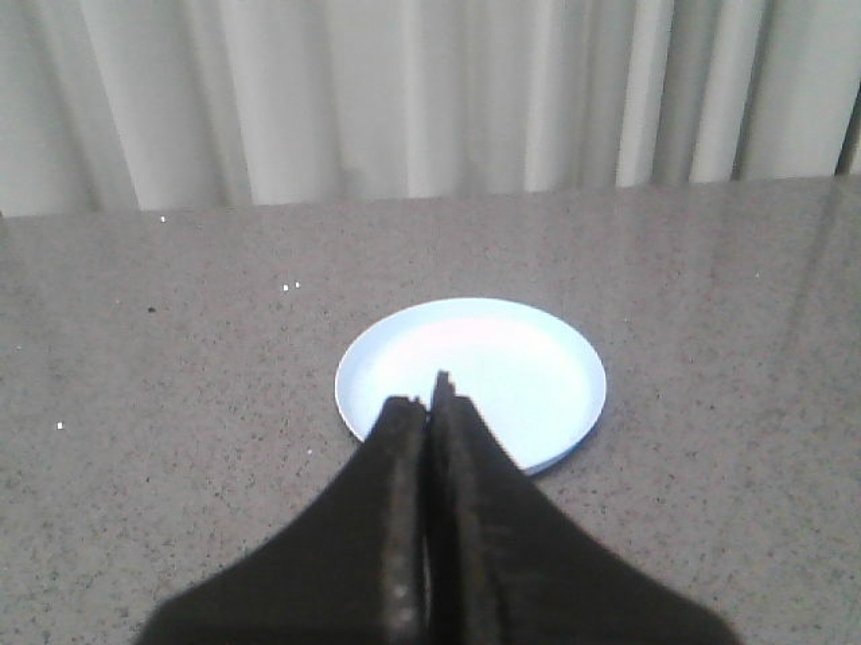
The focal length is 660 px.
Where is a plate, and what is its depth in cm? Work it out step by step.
Pixel: (533, 376)
Edges: (346, 352), (602, 404)
Size in pixels = √((602 − 346)² + (404 − 352)²) = 261 px
Physical size ≈ 18.3 cm
Depth = focal length × physical size / size in pixels = 660 × 18.3 / 261 = 46.3 cm
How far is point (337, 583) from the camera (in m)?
0.06
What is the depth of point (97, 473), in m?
0.42
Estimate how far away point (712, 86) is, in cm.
70.0
